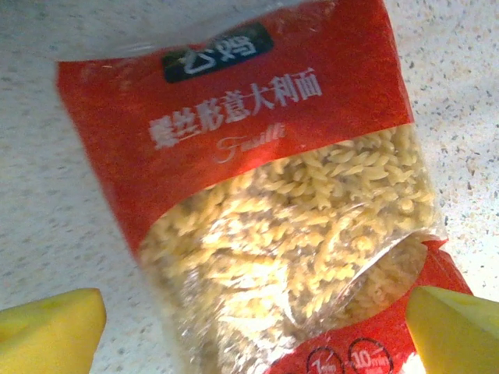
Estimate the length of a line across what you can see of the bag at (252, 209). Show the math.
Actual size ~ 14.1 cm
Edge pixels: (130, 246), (422, 160)
Size in pixels = sqrt((422 - 130)**2 + (246 - 160)**2) = 304 px
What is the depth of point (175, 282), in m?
0.15
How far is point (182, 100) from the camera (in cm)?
12.9
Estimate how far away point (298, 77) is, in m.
0.13
